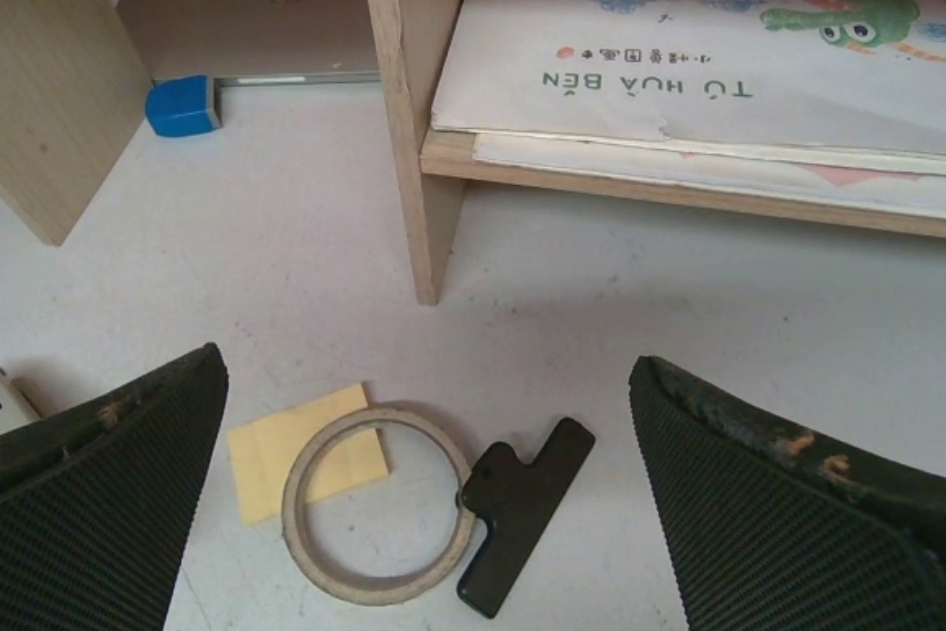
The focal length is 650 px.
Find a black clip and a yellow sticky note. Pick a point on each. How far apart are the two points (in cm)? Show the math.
Black clip: at (513, 496), depth ~ 30.5 cm
Yellow sticky note: at (267, 447), depth ~ 33.5 cm
Gap across the image ~ 12.5 cm
Depth gap = 33.5 - 30.5 = 3.0 cm
Straight-line distance = sqrt(gap across the image**2 + depth gap**2) = sqrt(12.5**2 + 3.0**2) = 12.9 cm
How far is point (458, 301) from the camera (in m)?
0.38
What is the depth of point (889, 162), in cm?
24.4
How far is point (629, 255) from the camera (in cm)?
39.0
